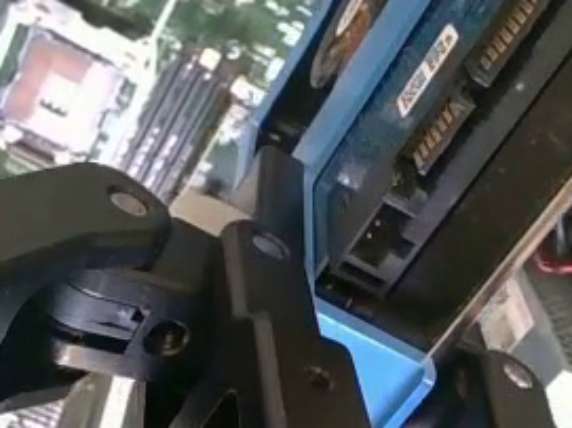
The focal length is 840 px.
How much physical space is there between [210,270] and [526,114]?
0.154ft

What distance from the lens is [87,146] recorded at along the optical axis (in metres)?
0.461

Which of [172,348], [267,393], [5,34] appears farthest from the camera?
[5,34]

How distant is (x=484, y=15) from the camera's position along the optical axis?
0.117 m

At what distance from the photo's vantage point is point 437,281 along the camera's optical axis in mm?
119

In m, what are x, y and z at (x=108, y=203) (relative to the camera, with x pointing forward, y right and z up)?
(0.102, -0.021, 0.001)

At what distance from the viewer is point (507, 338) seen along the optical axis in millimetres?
403

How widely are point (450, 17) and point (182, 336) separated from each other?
0.063m

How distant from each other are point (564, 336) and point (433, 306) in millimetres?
284

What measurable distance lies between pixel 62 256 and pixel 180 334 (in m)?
0.022

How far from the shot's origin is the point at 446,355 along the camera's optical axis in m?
0.122

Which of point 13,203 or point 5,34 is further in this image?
point 5,34

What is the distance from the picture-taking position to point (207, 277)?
0.355 feet

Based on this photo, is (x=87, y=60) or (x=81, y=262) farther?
(x=87, y=60)

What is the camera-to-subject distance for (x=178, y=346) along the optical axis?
0.351 ft

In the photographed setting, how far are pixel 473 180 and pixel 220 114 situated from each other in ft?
1.129

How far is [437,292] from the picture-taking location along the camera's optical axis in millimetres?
119

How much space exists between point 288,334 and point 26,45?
37.8 cm

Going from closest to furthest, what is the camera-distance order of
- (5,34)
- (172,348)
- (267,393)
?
(267,393) → (172,348) → (5,34)

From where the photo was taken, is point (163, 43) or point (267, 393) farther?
point (163, 43)

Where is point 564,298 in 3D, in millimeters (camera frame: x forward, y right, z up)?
(422, 144, -44)

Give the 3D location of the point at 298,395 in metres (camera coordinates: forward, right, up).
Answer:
(0.085, 0.001, -0.019)

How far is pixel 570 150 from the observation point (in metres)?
0.111
